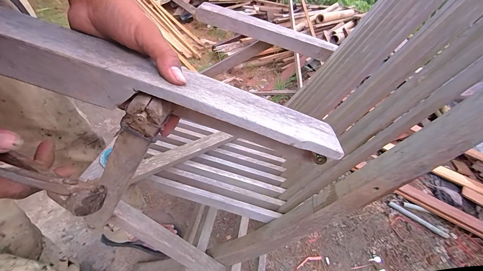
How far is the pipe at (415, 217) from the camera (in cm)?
99.1
